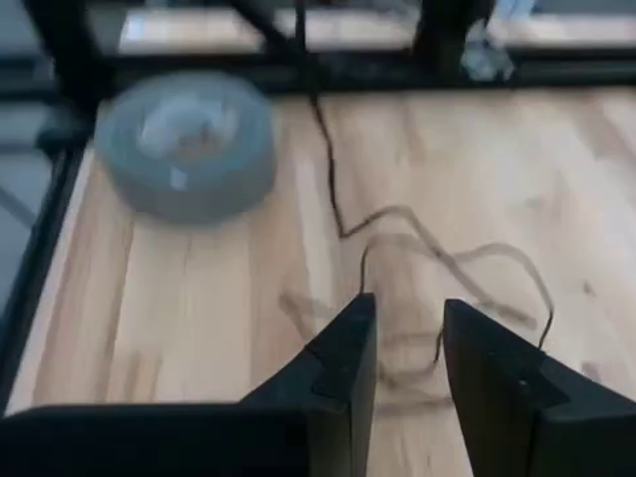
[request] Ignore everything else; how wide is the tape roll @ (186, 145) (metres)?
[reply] Roughly 0.129 m
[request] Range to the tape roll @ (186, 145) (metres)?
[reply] Roughly 0.387 m
